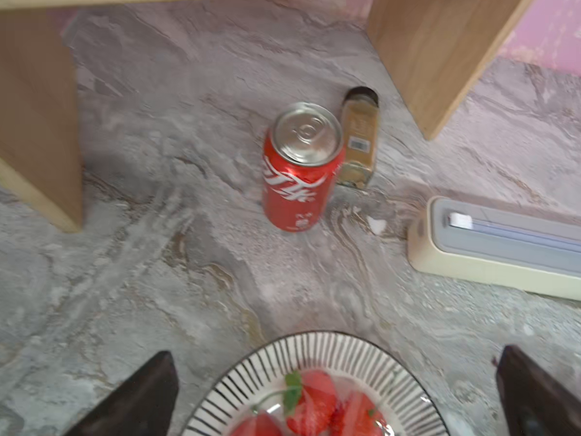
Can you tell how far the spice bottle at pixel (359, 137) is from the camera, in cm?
about 34.3 centimetres
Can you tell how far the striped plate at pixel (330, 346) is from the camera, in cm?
about 25.2 centimetres
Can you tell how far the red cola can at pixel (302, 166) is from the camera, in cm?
about 23.5 centimetres
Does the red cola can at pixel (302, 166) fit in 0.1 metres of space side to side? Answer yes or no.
yes
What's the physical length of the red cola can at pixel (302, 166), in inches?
about 4.5 inches
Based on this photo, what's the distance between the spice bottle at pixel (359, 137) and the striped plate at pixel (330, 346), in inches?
about 7.3 inches
